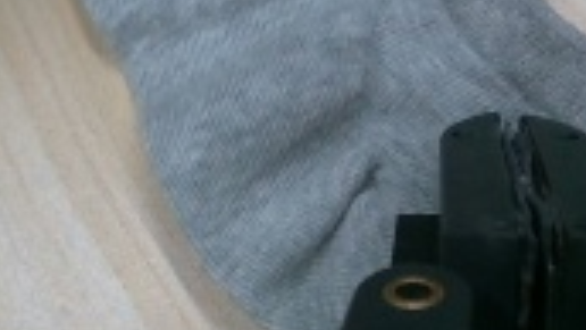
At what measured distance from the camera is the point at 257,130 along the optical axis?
10.2 cm

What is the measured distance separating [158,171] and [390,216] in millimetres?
31

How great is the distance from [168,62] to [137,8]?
17 millimetres

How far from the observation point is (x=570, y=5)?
0.126 m

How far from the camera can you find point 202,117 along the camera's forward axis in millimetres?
105

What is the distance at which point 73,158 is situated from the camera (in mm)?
135

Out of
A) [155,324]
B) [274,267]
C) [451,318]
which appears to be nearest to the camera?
[451,318]

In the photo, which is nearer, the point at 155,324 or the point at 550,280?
the point at 550,280

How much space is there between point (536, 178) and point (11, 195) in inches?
3.56

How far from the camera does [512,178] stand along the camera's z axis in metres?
0.081

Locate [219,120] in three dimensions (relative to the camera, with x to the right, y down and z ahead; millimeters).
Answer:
(-9, -6, 104)

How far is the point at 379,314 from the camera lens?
64mm

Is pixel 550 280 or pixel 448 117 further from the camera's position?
pixel 448 117

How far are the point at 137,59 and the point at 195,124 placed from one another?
0.081 ft

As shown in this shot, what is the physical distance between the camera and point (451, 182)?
0.079 meters

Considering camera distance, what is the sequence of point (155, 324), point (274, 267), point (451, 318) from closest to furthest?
1. point (451, 318)
2. point (274, 267)
3. point (155, 324)

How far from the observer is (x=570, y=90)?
9.6 cm

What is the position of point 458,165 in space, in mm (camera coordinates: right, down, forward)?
(19, 0, 82)

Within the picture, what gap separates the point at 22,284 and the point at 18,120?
30 mm

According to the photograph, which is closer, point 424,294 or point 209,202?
point 424,294

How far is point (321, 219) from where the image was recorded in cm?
9.8

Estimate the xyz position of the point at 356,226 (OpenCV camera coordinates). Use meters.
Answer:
(0.009, 0.008, 0.098)
